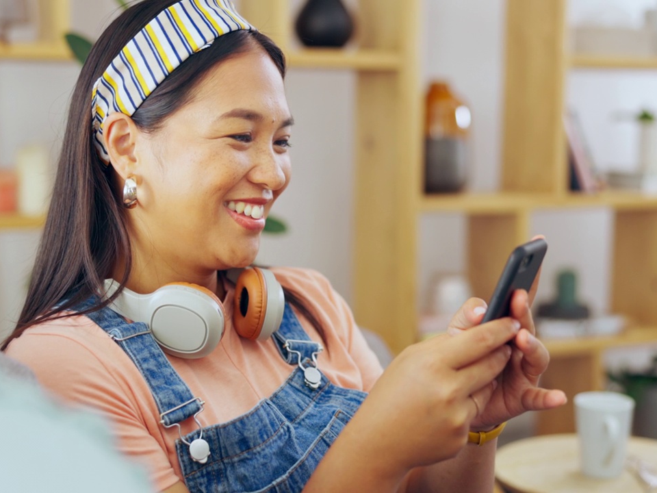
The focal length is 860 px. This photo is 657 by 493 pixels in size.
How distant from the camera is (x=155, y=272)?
1109mm

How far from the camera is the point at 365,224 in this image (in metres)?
2.71

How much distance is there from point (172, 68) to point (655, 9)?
90.3 inches

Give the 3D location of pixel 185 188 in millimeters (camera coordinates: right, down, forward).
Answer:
(-172, -69, 1040)

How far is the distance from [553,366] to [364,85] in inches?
45.8

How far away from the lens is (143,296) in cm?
104

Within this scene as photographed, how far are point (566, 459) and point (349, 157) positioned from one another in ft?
4.75

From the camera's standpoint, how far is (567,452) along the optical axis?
1.78 metres

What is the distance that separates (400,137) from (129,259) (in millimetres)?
1524

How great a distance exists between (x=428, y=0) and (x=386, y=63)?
0.60 metres

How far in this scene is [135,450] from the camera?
0.90 m

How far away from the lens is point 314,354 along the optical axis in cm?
121

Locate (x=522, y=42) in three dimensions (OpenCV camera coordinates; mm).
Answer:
(622, -652, 2757)

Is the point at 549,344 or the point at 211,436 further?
the point at 549,344

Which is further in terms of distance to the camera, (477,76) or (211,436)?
(477,76)

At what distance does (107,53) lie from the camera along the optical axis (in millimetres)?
1076

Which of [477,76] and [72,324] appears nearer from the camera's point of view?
[72,324]

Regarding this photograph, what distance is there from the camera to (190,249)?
1.07 m

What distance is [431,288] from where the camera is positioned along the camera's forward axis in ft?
9.17

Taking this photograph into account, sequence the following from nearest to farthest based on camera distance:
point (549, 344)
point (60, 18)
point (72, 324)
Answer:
1. point (72, 324)
2. point (60, 18)
3. point (549, 344)

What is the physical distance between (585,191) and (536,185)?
0.18 metres

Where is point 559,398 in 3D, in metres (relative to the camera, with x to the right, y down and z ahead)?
(0.24, 0.16, 0.91)

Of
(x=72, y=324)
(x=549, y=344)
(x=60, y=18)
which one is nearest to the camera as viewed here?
(x=72, y=324)
